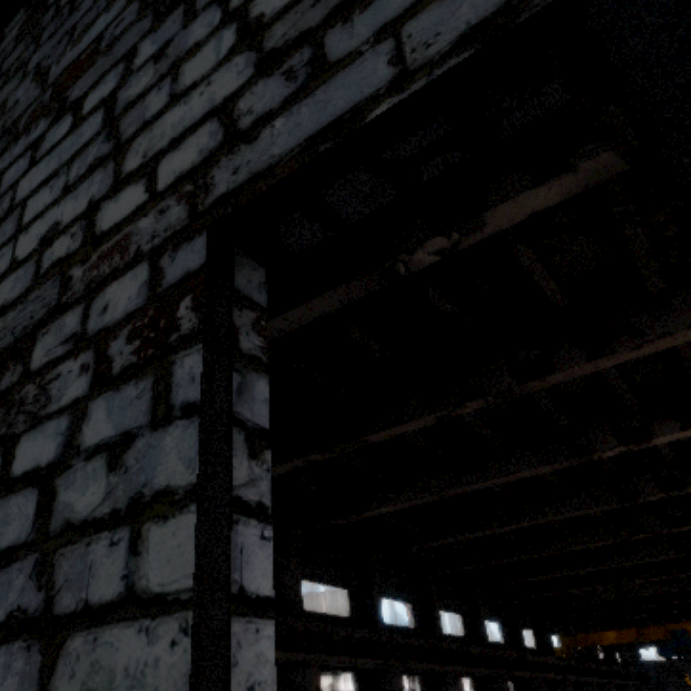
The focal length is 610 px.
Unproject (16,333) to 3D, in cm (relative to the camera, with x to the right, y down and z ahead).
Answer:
(-147, -5, 259)

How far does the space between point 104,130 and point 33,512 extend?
1872mm

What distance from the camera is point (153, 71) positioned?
282cm

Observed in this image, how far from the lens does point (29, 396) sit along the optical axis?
89.6 inches

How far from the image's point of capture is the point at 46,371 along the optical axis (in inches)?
89.4

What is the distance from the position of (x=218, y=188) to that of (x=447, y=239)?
19.5ft

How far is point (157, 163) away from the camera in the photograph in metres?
2.42

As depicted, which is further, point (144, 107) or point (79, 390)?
point (144, 107)

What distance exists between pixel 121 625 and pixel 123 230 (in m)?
1.50

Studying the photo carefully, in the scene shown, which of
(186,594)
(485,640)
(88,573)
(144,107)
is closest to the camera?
(186,594)

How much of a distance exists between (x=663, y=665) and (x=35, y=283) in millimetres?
54783

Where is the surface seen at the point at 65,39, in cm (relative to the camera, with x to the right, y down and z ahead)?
(-186, -201, 395)

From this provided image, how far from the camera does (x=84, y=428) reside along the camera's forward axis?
1951 mm

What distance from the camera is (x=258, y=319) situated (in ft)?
6.77

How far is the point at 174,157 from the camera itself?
2.35 metres

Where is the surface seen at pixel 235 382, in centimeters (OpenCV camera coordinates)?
(-34, 12, 183)

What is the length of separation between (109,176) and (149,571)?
1.83m

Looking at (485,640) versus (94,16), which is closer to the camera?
(94,16)

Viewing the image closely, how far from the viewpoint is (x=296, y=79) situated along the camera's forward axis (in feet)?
6.71

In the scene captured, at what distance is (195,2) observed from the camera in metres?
2.84

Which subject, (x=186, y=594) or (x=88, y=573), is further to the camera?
(x=88, y=573)

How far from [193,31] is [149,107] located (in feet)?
1.28

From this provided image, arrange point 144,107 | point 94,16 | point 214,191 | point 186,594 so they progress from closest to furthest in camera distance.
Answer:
point 186,594
point 214,191
point 144,107
point 94,16
